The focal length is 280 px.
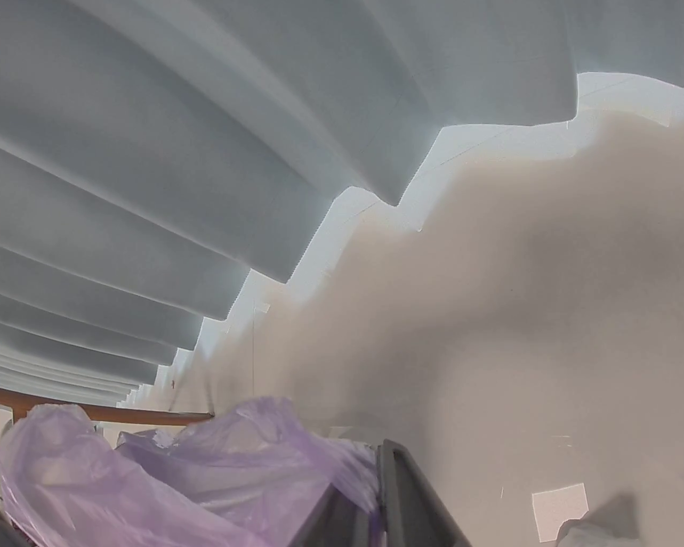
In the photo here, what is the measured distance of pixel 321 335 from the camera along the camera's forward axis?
38.8cm

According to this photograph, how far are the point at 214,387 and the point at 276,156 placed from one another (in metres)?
0.478

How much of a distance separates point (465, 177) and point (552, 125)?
133mm

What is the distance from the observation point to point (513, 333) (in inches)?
8.80

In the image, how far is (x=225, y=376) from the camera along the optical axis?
20.87 inches

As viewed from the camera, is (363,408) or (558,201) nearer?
(558,201)

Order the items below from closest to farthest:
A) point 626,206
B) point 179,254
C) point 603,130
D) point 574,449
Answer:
point 574,449
point 626,206
point 603,130
point 179,254

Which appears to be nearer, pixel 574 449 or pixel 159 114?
pixel 574 449

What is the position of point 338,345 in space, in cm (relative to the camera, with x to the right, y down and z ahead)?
(-0.5, 9.4, 35.9)

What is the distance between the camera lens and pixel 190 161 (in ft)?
0.969

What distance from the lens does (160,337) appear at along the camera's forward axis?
1.837ft

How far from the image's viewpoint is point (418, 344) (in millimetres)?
285

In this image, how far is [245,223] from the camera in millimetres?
362

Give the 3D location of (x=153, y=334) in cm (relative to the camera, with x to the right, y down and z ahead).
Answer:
(-41.8, 11.9, 54.7)

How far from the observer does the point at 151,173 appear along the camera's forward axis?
273 mm

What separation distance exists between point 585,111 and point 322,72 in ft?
1.031

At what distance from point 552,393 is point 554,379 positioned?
0.013m

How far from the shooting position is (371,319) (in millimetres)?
340

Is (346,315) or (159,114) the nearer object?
(159,114)

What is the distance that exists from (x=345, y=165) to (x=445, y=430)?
0.973 ft

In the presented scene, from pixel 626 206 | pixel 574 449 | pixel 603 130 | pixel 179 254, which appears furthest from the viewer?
pixel 179 254

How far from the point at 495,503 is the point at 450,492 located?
45 millimetres

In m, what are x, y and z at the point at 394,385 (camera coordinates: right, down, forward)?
(0.056, 0.123, 0.284)
